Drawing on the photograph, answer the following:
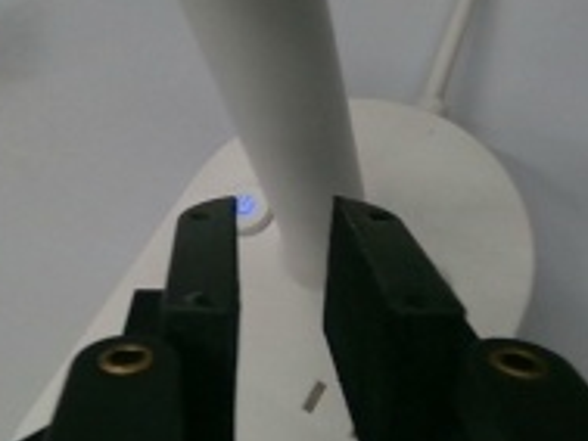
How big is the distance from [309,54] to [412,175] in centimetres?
8.7

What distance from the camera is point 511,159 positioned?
21.8 centimetres

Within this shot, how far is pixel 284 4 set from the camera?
9.8 cm

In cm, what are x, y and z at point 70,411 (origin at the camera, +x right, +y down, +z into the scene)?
(-2.0, 1.7, 6.0)

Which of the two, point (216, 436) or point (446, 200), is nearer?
point (216, 436)

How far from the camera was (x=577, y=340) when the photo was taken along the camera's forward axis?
19.0 centimetres

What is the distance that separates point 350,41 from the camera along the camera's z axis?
0.252 metres

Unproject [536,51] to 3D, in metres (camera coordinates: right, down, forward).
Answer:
(0.080, -0.057, 0.234)

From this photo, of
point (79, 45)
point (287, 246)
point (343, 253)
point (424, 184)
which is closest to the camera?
point (343, 253)

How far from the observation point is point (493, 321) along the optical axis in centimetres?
16.7

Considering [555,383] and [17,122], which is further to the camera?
[17,122]

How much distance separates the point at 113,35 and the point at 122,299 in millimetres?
138

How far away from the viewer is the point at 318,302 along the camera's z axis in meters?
0.174

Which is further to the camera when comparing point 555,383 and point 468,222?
point 468,222

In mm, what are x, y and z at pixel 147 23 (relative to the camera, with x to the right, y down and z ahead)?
(-61, -83, 276)

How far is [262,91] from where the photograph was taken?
11.1cm

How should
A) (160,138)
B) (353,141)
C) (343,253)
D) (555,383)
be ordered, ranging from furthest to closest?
(160,138)
(353,141)
(343,253)
(555,383)

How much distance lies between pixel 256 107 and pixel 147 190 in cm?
12.9

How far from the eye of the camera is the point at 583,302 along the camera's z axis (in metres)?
0.194

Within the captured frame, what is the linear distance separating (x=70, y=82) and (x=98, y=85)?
0.014 meters

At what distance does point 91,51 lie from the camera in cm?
27.5

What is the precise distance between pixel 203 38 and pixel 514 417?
0.231ft

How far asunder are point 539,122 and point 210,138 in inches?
4.28
